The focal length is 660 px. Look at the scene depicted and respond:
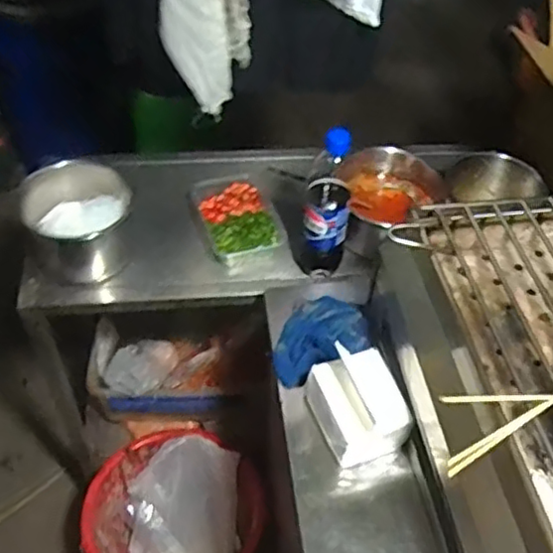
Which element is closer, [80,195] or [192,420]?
[80,195]

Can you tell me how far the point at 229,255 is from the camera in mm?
981

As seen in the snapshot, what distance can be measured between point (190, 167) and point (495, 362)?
1.951 feet

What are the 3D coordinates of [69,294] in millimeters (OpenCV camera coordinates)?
(-301, 26, 951)

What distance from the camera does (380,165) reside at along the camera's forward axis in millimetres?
1014

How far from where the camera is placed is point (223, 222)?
3.385 feet

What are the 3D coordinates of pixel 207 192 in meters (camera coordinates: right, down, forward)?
(-0.111, -0.136, 1.061)

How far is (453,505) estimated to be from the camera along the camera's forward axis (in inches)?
25.37

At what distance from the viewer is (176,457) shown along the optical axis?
1299mm

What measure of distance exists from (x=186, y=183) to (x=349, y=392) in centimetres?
46.8

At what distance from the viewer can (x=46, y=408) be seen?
1877 mm

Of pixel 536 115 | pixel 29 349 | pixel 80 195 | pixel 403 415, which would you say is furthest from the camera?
pixel 29 349

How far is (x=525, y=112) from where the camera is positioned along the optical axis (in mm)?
1187

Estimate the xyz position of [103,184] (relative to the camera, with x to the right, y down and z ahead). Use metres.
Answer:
(-0.269, -0.143, 1.022)

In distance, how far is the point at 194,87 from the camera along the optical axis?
0.955 metres

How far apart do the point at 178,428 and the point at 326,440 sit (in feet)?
2.142

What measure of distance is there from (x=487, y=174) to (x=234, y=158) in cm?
40.8

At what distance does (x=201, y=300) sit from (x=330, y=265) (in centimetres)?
19.9

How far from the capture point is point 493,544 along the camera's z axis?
2.044 feet

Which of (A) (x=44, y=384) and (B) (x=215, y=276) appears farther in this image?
(A) (x=44, y=384)

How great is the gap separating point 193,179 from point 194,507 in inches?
27.33

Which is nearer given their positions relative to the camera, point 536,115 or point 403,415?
point 403,415

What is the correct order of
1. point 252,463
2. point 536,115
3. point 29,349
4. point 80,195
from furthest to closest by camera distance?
point 29,349 > point 252,463 > point 536,115 > point 80,195
